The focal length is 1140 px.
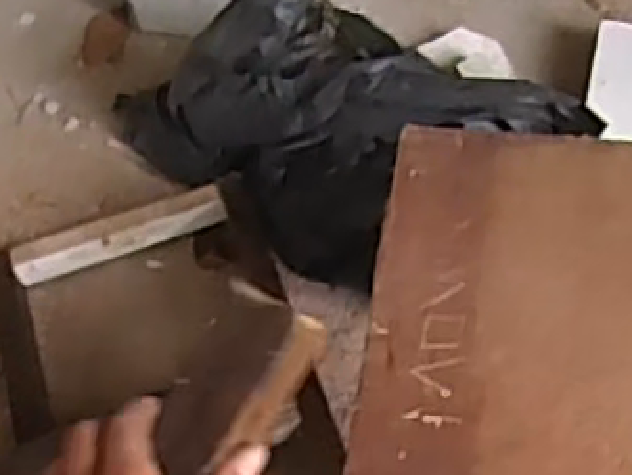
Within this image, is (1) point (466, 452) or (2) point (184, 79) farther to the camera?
(2) point (184, 79)

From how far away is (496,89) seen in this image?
3.087 ft

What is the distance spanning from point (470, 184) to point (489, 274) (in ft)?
0.226

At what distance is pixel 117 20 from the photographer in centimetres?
111.7

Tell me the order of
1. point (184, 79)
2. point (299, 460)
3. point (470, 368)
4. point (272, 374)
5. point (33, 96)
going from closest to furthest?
point (272, 374)
point (470, 368)
point (299, 460)
point (184, 79)
point (33, 96)

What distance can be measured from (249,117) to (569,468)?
1.505 ft

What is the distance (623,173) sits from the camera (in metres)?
0.686

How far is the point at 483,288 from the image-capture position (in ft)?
2.115

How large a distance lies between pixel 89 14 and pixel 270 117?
0.287m

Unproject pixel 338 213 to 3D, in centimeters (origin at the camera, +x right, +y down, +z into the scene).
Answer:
(1.9, -2.0, 96.1)

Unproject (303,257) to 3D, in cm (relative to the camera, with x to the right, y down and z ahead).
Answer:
(-1.0, 1.6, 92.9)

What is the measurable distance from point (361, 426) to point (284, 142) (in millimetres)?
393

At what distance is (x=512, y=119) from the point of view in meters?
0.943

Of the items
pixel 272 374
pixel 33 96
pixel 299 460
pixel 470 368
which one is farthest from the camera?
pixel 33 96

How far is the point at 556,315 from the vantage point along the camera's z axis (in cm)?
62.9

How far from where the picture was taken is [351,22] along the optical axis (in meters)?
0.969

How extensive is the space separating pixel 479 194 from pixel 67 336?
0.374 metres

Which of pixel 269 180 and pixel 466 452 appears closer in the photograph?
pixel 466 452

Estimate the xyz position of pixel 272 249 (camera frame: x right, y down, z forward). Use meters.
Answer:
(-0.034, 0.010, 0.915)

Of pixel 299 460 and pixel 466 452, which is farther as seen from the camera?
pixel 299 460

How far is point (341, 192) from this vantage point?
3.187ft

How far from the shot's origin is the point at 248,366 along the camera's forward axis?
553 mm

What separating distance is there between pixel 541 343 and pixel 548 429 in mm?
53
